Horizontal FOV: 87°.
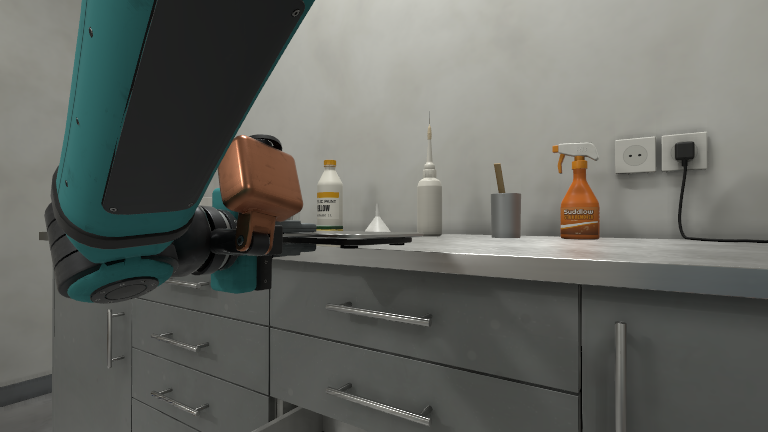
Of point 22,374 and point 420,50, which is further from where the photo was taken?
point 22,374

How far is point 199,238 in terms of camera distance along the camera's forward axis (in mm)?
365

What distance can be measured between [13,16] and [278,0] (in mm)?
2873

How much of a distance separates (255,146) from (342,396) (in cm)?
49.1

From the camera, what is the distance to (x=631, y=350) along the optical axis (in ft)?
1.593

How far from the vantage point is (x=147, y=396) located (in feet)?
3.662

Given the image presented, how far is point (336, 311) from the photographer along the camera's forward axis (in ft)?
2.256

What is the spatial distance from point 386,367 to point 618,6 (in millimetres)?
1019

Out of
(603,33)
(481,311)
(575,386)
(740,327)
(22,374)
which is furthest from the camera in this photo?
(22,374)

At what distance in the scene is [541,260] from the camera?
505mm

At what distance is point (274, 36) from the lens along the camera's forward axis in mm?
174

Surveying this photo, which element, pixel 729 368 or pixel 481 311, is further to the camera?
pixel 481 311

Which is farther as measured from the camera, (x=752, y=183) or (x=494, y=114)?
(x=494, y=114)

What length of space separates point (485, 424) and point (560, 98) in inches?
33.44

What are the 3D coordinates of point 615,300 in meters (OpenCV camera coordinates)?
(0.285, 0.104, 0.495)

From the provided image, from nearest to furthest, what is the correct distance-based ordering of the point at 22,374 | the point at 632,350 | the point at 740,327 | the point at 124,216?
the point at 124,216
the point at 740,327
the point at 632,350
the point at 22,374

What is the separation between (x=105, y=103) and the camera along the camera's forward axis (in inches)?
7.16

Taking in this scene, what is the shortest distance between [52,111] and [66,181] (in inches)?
104.48

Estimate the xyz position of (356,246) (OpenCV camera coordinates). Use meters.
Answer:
(-0.033, 0.036, 0.477)

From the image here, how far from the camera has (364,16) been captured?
143.2cm

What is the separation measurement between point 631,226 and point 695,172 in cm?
17.6

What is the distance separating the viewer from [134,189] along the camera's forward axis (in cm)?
22.9

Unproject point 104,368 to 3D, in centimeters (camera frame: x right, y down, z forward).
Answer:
(-87.7, 47.9, 126.3)
